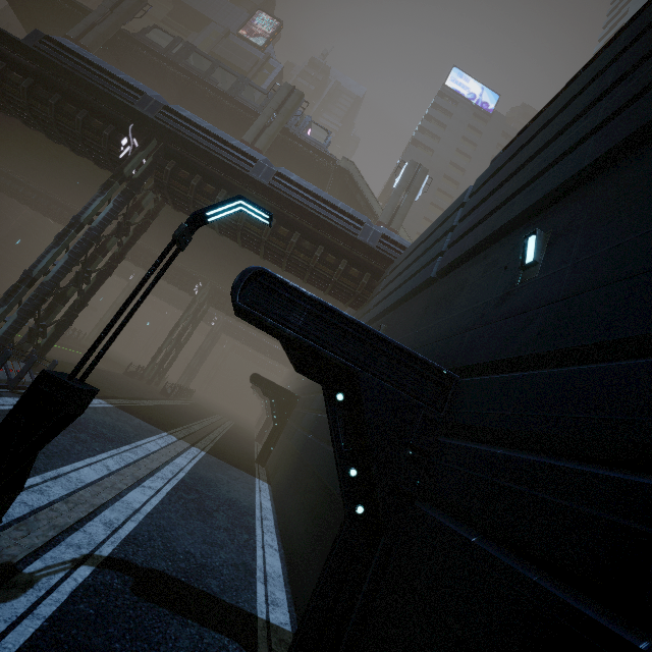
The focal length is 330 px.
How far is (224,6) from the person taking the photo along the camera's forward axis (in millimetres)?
52031

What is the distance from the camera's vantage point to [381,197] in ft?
200

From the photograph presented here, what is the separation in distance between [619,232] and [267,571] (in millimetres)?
9264

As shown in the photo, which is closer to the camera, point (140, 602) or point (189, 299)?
point (140, 602)

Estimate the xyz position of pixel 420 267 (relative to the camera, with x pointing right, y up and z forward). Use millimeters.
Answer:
(3051, 1897, 10555)

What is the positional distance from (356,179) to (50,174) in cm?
2721

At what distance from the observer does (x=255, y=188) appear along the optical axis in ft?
51.9

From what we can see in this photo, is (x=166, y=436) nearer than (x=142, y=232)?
Yes

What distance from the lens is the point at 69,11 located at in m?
30.5

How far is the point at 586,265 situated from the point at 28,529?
8821 millimetres

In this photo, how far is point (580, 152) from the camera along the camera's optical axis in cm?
514

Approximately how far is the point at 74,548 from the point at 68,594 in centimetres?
106

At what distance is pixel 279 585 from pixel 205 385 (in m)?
65.3

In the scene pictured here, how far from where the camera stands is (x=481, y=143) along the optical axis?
5472 cm

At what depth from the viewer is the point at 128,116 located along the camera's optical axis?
50.5ft

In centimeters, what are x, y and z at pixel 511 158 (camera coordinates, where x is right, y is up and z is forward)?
(458, 412, 802)

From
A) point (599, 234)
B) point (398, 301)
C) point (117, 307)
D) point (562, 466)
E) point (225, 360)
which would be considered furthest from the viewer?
point (225, 360)

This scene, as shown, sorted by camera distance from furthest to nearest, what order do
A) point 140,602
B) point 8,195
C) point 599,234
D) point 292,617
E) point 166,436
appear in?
point 8,195, point 166,436, point 292,617, point 140,602, point 599,234

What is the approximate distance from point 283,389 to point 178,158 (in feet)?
47.3

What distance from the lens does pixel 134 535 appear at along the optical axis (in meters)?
6.37

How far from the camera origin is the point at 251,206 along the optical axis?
15.5ft

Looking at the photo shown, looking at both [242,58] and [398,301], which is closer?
[398,301]

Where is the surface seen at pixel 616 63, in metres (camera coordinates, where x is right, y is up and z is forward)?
(4.92, 4.44, 5.51)
